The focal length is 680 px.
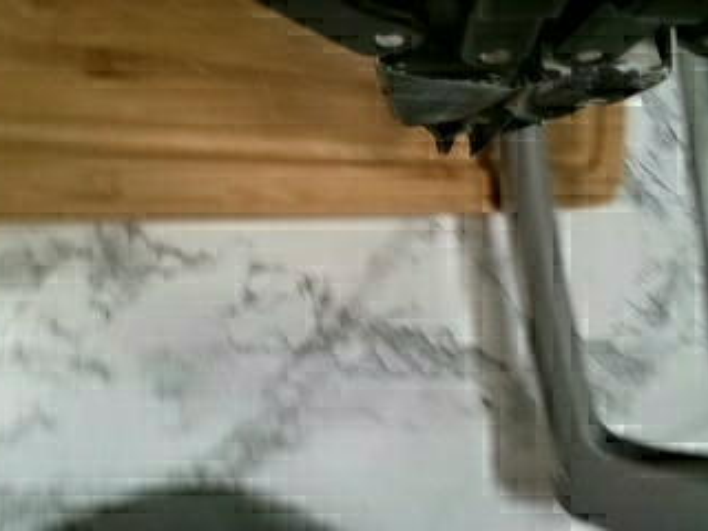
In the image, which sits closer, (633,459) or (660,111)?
(633,459)

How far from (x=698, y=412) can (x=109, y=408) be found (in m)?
0.293

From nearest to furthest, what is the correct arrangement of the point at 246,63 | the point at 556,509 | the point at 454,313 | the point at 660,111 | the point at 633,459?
the point at 246,63 < the point at 633,459 < the point at 454,313 < the point at 556,509 < the point at 660,111

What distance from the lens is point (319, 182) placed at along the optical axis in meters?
0.201

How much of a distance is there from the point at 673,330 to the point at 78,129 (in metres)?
0.291

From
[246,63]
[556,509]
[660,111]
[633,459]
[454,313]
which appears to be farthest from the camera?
[660,111]

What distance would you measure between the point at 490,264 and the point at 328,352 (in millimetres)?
81

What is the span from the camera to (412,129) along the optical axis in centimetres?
22.3

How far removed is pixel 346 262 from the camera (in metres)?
0.226

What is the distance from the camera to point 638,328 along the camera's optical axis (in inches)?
12.64

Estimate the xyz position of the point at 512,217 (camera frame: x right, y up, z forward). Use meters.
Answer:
(0.054, 0.016, 0.234)

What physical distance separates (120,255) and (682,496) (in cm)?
18.2

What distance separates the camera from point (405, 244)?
0.242 metres

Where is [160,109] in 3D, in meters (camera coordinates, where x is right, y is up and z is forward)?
(-0.050, 0.040, 0.175)

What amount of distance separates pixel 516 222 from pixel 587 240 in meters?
0.085

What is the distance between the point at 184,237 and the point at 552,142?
0.145 metres

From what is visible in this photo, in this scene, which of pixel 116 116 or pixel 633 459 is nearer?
pixel 116 116

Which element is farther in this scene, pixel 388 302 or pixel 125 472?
pixel 388 302

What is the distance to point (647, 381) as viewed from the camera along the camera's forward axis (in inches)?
12.70

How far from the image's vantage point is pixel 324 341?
8.64 inches

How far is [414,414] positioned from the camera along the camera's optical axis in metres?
0.239

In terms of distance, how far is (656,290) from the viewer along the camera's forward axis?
1.086ft

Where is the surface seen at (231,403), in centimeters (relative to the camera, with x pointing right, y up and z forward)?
(-3.6, -4.0, 19.9)
